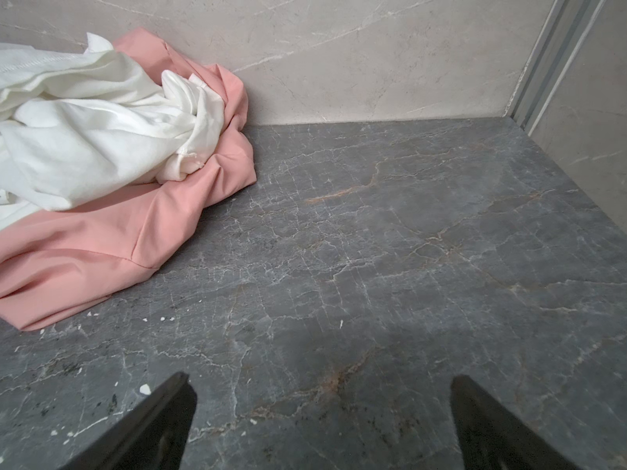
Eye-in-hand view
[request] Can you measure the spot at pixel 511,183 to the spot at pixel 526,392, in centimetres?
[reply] 20.9 cm
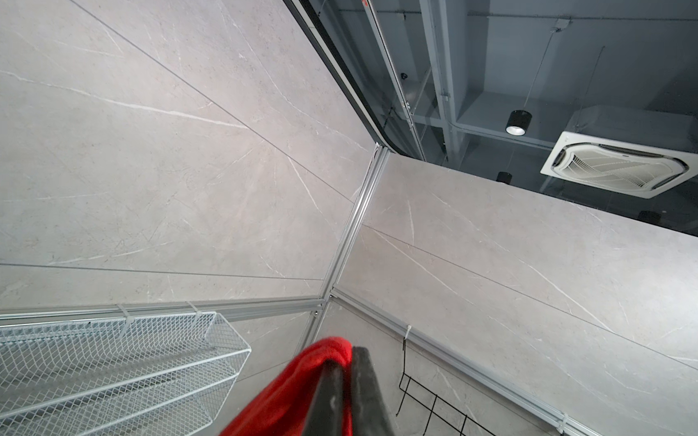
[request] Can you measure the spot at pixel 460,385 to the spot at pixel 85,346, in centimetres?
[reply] 75.7 cm
